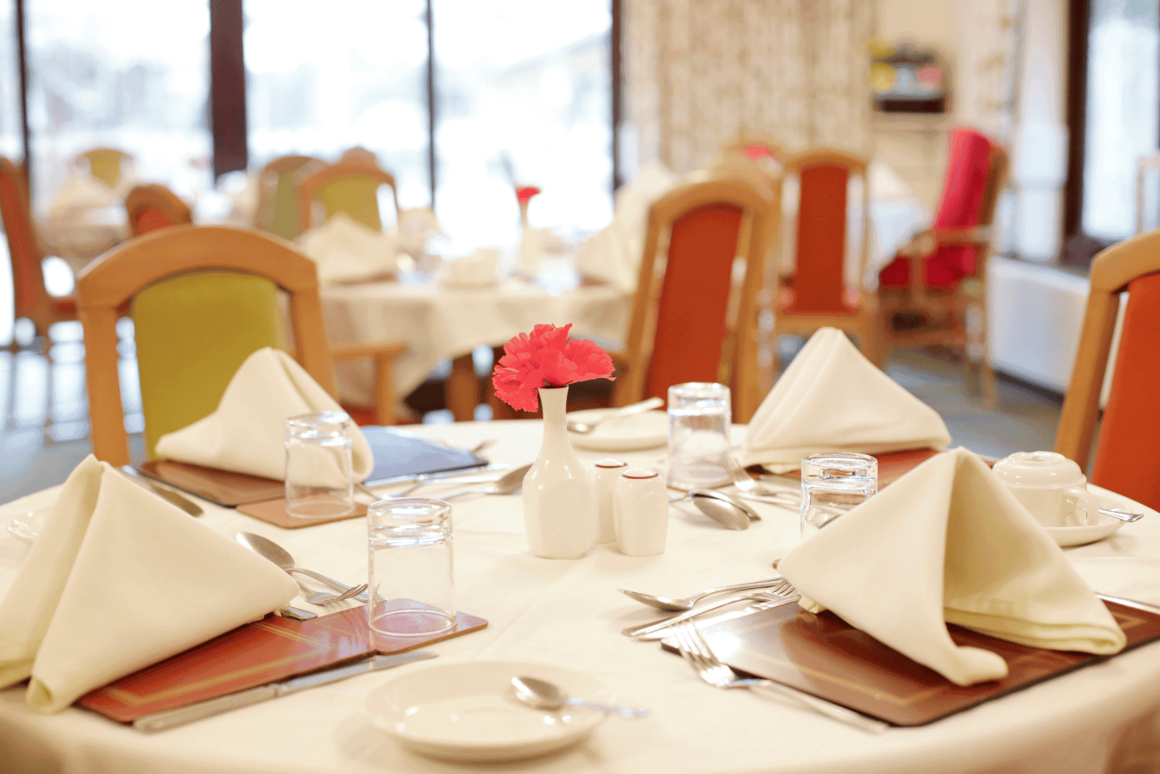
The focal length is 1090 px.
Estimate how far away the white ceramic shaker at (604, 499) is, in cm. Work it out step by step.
Edges: (611, 458), (598, 543)
Real span across the view ~ 8.3 cm
Apparent span = sqrt((611 - 598)**2 + (543 - 458)**2) = 86 px
Distance from the camera = focal length * real span / apparent span = 1090 * 8.3 / 86 = 105.2 cm
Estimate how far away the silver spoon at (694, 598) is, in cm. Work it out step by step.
Edges: (617, 590), (782, 579)
Real span across the view ~ 13.0 cm
Apparent span = sqrt((782 - 617)**2 + (590 - 579)**2) = 165 px
Distance from the camera = focal length * real span / apparent span = 1090 * 13.0 / 165 = 85.9 cm
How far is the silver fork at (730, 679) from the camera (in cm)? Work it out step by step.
Edges: (676, 628), (877, 733)
Real span across the view ~ 15.2 cm
Apparent span = sqrt((877 - 676)**2 + (733 - 628)**2) = 227 px
Distance from the camera = focal length * real span / apparent span = 1090 * 15.2 / 227 = 73.0 cm
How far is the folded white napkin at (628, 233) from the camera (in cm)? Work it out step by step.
Edges: (653, 162), (604, 283)
Real span across the view ~ 35.5 cm
Apparent span = sqrt((653 - 604)**2 + (283 - 162)**2) = 131 px
Distance from the camera = focal length * real span / apparent span = 1090 * 35.5 / 131 = 295.4 cm
